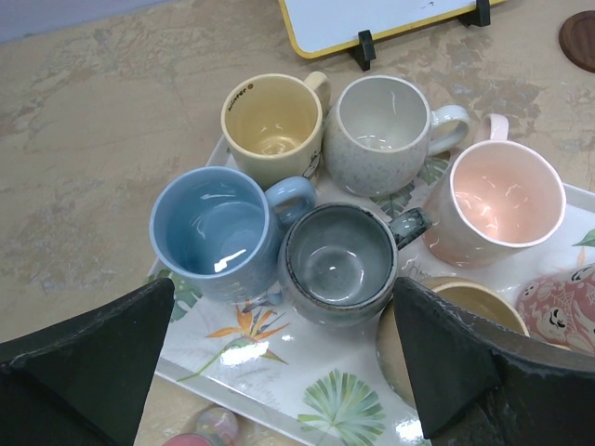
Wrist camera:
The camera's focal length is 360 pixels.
### Would the fingertips undershoot the blue cup if the gripper advanced 8 cm?
yes

### To move the leaf-print tray at [309, 381] onto the spot where the blue cup at [218, 228] is, which way and how far in camera left/right, up/down and forward/back? Report lengths in cm.
left 8.6, up 13.3 and forward 3.0

